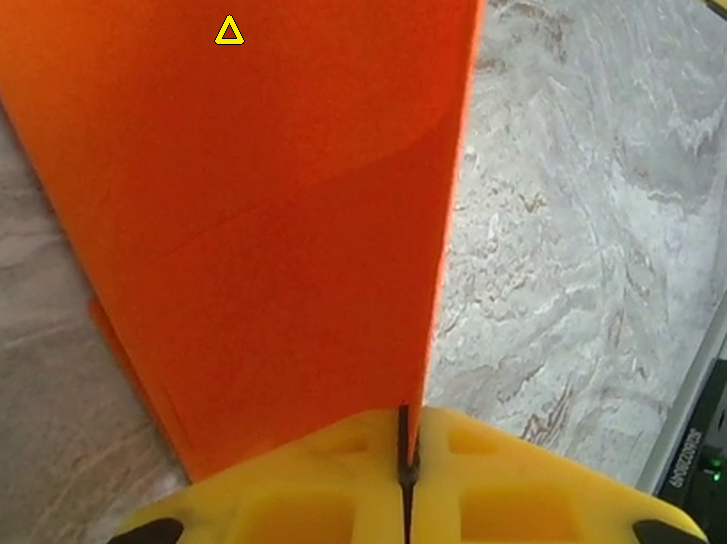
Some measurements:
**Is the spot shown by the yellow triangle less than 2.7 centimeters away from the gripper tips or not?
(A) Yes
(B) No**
(B) No

